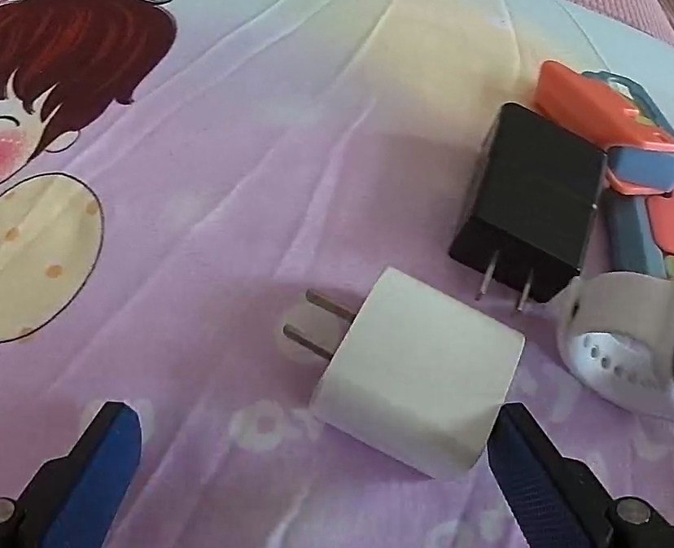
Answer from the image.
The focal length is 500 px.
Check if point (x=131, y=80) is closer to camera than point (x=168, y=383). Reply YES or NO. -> NO.
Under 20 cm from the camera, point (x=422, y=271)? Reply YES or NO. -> YES.
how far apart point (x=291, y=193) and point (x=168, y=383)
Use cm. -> 7.1 cm.
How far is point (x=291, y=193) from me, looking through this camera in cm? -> 16.0 cm.
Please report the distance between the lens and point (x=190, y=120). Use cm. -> 17.0 cm.
